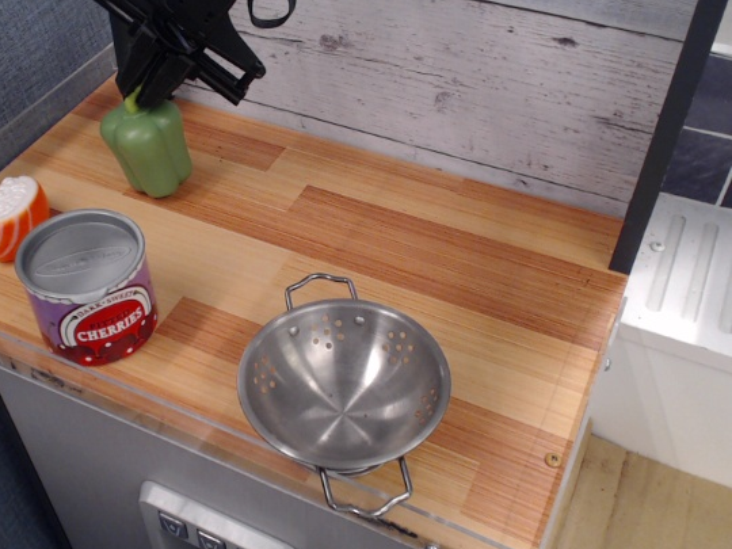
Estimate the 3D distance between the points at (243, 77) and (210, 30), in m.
0.037
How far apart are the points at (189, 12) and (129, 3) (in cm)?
4.0
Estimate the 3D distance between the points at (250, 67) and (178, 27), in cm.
4.5
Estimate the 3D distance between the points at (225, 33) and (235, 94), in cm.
3.5
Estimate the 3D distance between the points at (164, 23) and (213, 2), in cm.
4.6
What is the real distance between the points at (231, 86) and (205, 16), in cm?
4.7
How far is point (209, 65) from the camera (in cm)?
47.3
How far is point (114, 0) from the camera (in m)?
0.454
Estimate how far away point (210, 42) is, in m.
0.454
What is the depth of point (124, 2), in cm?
45.6
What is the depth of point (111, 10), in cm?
45.9
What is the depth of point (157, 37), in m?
0.465
